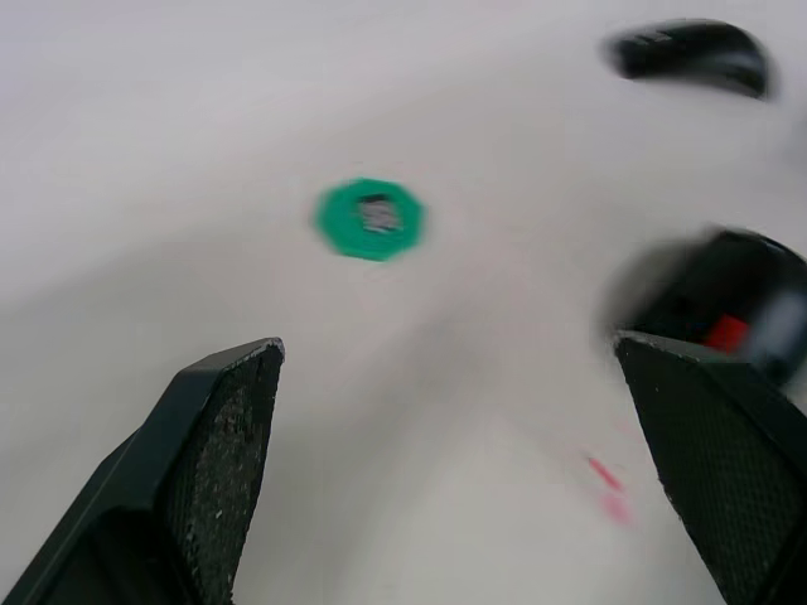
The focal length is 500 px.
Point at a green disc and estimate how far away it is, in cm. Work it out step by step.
Position in the image: (371, 219)
Opposite edges: (318, 210), (422, 228)
Size in pixels = sqrt((422 - 318)**2 + (228 - 210)**2) = 106 px
Actual size ~ 5.0 cm
Depth = focal length * actual size / size in pixels = 500 * 5.0 / 106 = 23.6 cm
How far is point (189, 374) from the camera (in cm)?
7.3
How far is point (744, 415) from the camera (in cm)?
6.5
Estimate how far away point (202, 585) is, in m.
0.06
